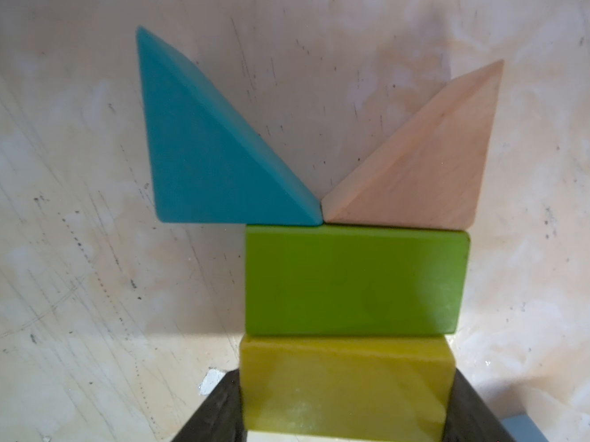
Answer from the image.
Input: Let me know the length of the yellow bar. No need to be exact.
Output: roughly 6 cm
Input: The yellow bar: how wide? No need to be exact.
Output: roughly 3 cm
